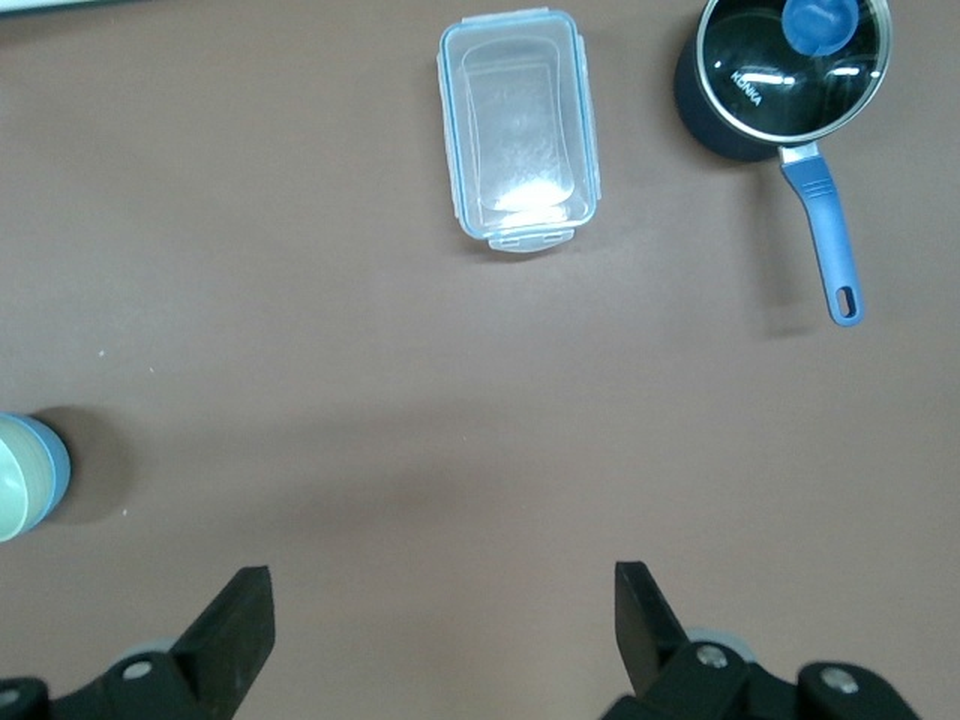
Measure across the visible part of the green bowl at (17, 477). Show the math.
Real size ≈ 11.0 cm
Edges: (35, 527), (36, 420)
Size in pixels = √((36 - 35)² + (527 - 420)²) = 107 px
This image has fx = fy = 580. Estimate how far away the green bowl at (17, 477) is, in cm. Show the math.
Distance = focal length · real size / size in pixels = 580 · 11.0 / 107 = 59.6 cm
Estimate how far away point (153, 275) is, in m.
0.635
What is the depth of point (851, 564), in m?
0.639
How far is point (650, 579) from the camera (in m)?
0.135
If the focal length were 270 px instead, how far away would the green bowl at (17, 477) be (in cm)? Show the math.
Distance = focal length · real size / size in pixels = 270 · 11.0 / 107 = 27.8 cm
